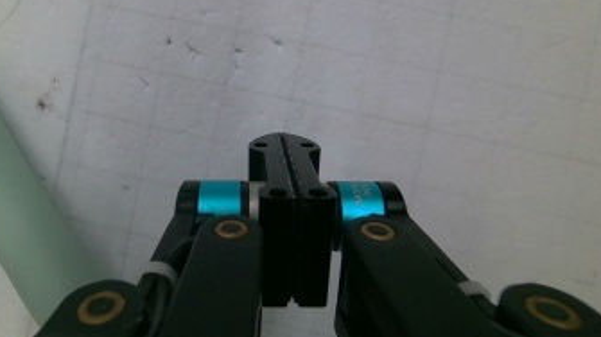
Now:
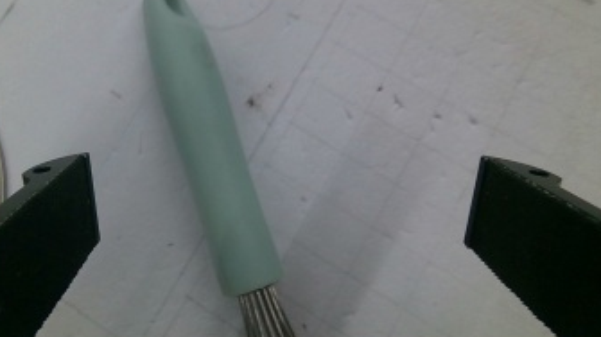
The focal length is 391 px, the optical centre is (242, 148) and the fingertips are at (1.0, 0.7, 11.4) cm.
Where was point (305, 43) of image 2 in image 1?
[76, 18]
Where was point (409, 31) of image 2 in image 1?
out of view
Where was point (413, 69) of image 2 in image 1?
[198, 5]
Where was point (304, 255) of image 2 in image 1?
[144, 243]
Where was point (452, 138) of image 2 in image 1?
[260, 69]
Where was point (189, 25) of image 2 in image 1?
out of view
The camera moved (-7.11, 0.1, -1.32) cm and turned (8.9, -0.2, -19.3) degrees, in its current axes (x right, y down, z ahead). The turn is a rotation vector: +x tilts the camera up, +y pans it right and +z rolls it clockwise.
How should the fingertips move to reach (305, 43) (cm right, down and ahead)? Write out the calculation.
Match in image 1: (76, 18)
Lens distortion: small
Without the rotation = (76, 18) rotated by (-8.9, 0.2, 19.3) degrees = (125, 37)
Shift in x = 125 − 305 = -180 px
Pixels from centre = 125 − 242 = -117 px
Depth = (focal length × move right − pixels from centre × move ahead) / shift = (391 × (-7.11) − (-117) × (-1.32)) / (-180) = (-2780.01 − 154.44) / (-180) = -2934.45 / (-180) = 16.3 cm
Right of the camera = (x − centre x) × depth / focal length = (305 − 242) × 16.3 / 391 = 2.6 cm
Down from the camera = (y − centre y) × depth / focal length = (43 − 148) × 16.3 / 391 = -4.4 cm
From the fingertips = (right, down, depth) − fingertips = (2.6, -4.4, 16.3) − (1.0, 0.7, 11.4) = (1.6, -5.1, 4.9) cm
If I closed now, would that point be between the fingertips? no
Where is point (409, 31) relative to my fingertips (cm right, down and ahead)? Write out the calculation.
Match in image 1: out of view, so can't triangulate
Depth by eye ≈ 16.2 cm
Right of the camera = (x − centre x) × depth / focal length = (409 − 242) × 16.2 / 391 = 6.9 cm
Down from the camera = (y − centre y) × depth / focal length = (31 − 148) × 16.2 / 391 = -4.8 cm
From the fingertips = (right, down, depth) − fingertips = (6.9, -4.8, 16.2) − (1.0, 0.7, 11.4) = (5.9, -5.5, 4.8) cm
If I closed now, would that point be between the fingertips? no
